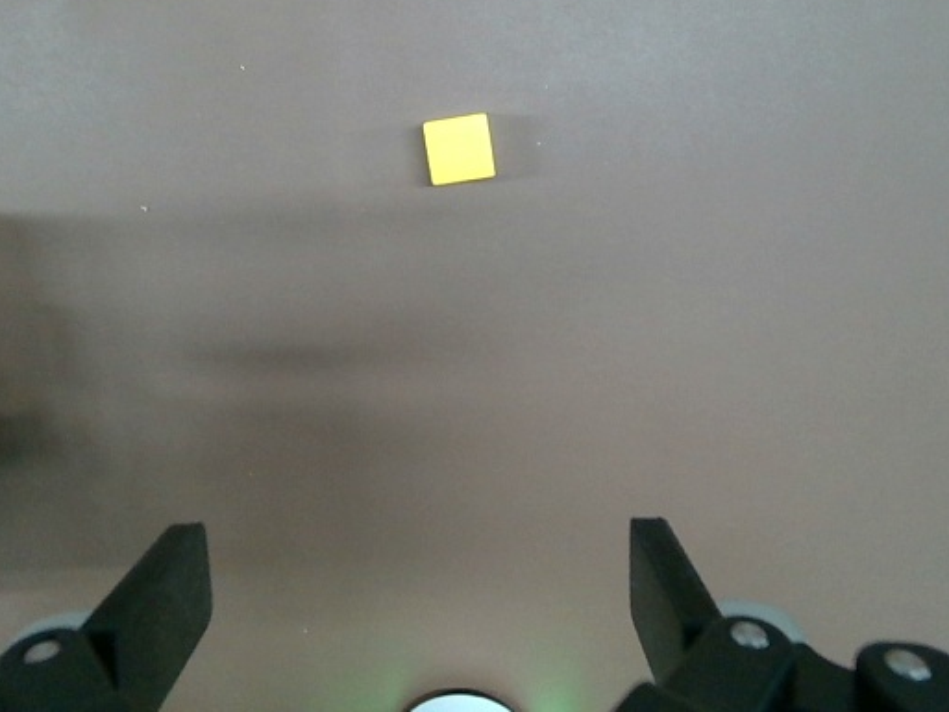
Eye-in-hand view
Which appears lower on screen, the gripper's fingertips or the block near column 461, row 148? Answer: the gripper's fingertips
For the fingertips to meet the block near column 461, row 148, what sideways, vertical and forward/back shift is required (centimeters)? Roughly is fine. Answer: 1 cm to the right, 11 cm up and 41 cm forward
